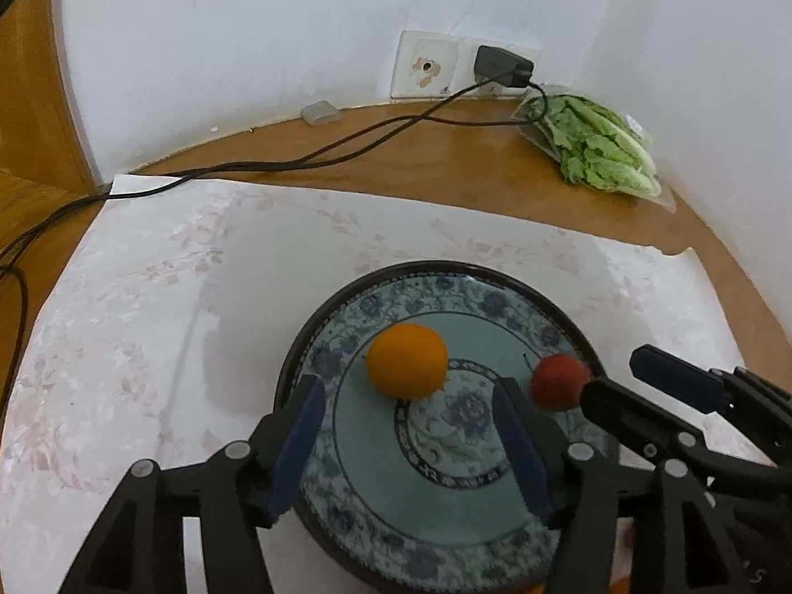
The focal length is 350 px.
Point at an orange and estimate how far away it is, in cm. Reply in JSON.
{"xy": [406, 360], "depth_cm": 14.1}
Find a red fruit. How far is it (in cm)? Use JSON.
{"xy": [559, 377], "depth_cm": 15.2}
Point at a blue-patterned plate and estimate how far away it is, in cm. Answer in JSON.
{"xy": [413, 499], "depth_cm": 13.2}
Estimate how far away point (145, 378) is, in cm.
13.6
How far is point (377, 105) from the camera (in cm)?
35.5
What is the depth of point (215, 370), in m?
0.15
